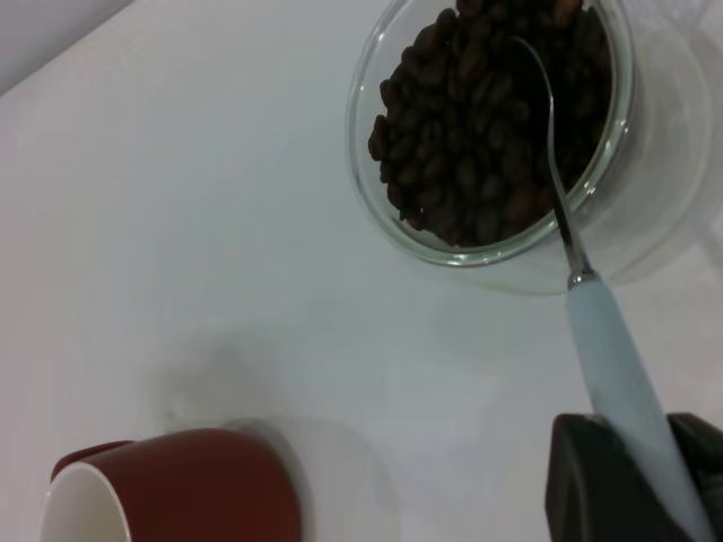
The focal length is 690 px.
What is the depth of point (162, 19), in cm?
43.0
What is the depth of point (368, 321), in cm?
30.5
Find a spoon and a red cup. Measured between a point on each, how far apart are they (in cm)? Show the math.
Spoon: pixel (621, 392), depth ≈ 12.1 cm
Red cup: pixel (199, 484), depth ≈ 29.0 cm
Offset across the image ≈ 13.0 cm
Depth offset = 29.0 - 12.1 = 16.9 cm
Straight-line distance = √(offset across the image² + depth offset²) = √(13.0² + 16.9²) = 21.3 cm
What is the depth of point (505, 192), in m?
0.186
